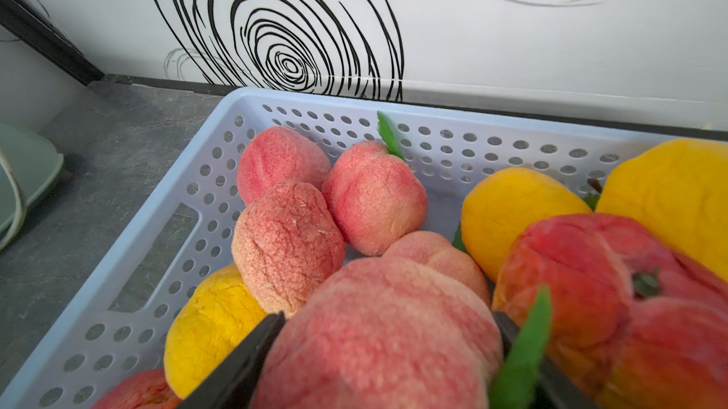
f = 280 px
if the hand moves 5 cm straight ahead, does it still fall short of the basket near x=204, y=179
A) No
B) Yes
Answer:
B) Yes
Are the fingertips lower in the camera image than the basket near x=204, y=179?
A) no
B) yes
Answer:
B) yes
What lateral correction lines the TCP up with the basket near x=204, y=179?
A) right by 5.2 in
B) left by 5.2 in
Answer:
B) left by 5.2 in
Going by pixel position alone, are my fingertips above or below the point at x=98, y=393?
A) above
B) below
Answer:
A) above
